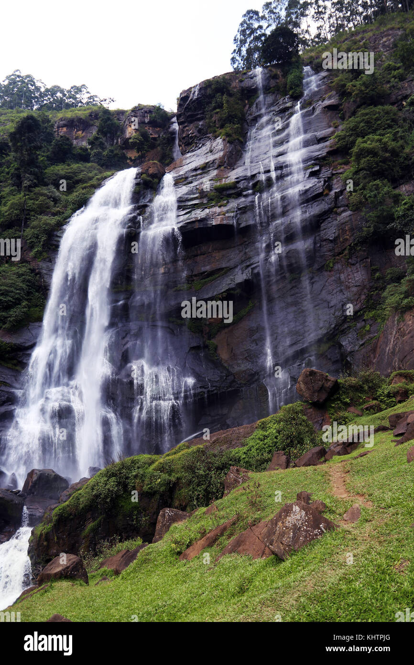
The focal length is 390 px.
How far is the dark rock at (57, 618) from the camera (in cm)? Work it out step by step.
Endpoints: (46, 619), (70, 619)
Physical size: about 32.7 cm
Size in pixels = 70 - 46 = 24 px
Depth = focal length * physical size / size in pixels = 390 * 32.7 / 24 = 531.4 cm
